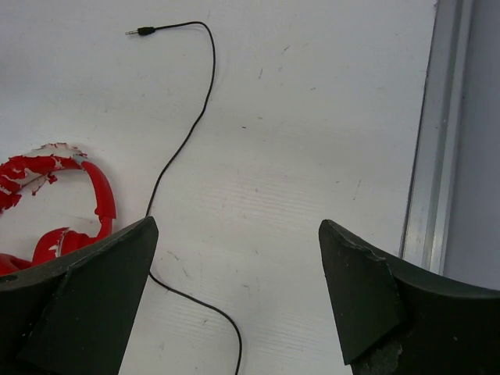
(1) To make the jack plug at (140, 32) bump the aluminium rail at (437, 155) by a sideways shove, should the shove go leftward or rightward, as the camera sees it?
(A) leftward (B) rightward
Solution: B
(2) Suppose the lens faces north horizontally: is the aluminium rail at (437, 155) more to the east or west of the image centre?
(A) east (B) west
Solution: A
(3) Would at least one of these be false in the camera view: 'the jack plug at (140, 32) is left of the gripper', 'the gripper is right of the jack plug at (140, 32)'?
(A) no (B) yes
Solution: A
